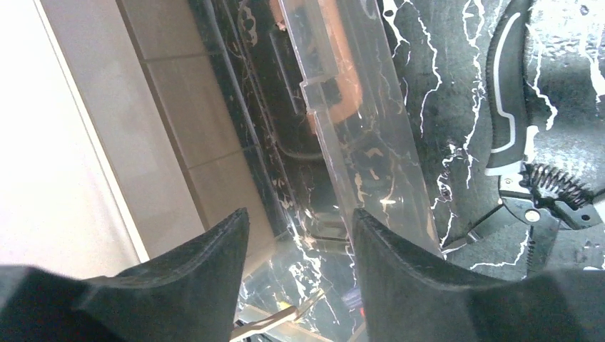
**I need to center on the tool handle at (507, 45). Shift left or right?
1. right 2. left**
1. right

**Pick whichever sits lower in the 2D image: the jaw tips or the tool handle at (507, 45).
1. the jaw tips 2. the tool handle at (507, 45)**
1. the jaw tips

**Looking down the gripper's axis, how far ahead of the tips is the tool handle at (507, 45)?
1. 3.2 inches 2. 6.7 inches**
1. 3.2 inches

